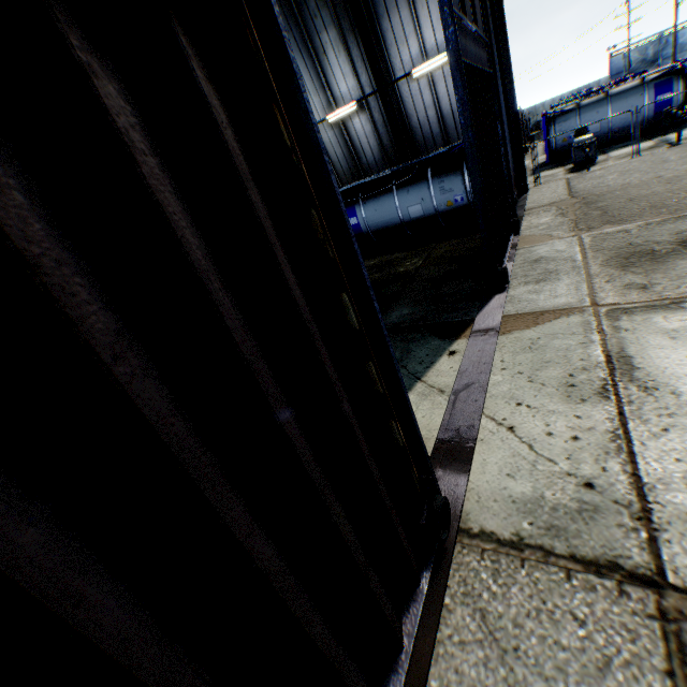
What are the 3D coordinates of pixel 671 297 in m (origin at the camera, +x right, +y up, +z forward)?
(5.12, 0.71, 5.36)

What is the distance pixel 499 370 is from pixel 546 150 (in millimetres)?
23965

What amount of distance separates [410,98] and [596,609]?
17.5 m

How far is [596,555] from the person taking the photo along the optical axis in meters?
2.81

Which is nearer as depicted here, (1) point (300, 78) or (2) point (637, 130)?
(1) point (300, 78)

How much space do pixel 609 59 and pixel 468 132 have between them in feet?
228

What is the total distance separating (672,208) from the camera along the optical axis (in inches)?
326

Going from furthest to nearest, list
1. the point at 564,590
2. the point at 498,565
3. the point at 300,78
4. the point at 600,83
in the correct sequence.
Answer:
the point at 600,83 → the point at 498,565 → the point at 564,590 → the point at 300,78

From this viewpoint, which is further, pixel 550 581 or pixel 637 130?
pixel 637 130

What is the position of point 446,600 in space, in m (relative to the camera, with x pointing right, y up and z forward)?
(0.87, -2.18, 2.91)

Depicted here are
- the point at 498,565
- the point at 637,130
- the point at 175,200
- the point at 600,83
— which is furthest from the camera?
the point at 600,83

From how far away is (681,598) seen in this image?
7.95 feet

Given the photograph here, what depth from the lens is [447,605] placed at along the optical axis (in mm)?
2871

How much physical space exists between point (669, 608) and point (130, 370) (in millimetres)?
3693

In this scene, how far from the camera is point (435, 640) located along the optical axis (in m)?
2.69

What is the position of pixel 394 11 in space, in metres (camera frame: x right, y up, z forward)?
(1.93, 12.55, 12.98)

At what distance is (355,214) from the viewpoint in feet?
50.6

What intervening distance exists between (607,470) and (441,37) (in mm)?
16122

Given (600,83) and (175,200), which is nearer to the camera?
(175,200)

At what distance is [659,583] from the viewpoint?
2531 millimetres

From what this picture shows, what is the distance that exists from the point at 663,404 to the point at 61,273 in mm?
5267

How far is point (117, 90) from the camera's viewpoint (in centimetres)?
123

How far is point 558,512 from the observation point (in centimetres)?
320
